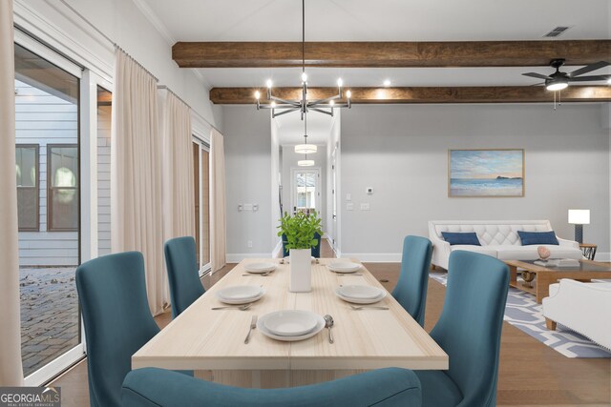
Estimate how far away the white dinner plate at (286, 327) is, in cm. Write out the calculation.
Edges: (256, 327), (325, 325)
Physical size: about 21.9 cm
Size in the image = sqrt((325 - 256)^2 + (327 - 325)^2) = 69 px
Focal length: about 320 px
Distance = focal length * physical size / size in the image = 320 * 21.9 / 69 = 101.6 cm
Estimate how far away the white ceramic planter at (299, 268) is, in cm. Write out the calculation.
Edges: (300, 248), (300, 292)
Physical size: about 21.2 cm
Size in the image = 292 - 248 = 44 px
Distance = focal length * physical size / size in the image = 320 * 21.2 / 44 = 154.2 cm
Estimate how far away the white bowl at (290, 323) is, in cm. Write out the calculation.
Edges: (262, 324), (318, 322)
Physical size: about 19.7 cm
Size in the image = sqrt((318 - 262)^2 + (324 - 322)^2) = 56 px
Distance = focal length * physical size / size in the image = 320 * 19.7 / 56 = 112.6 cm
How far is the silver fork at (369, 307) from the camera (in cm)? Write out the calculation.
Edges: (350, 307), (389, 307)
Physical size: about 15.7 cm
Size in the image = 389 - 350 = 39 px
Distance = focal length * physical size / size in the image = 320 * 15.7 / 39 = 128.8 cm
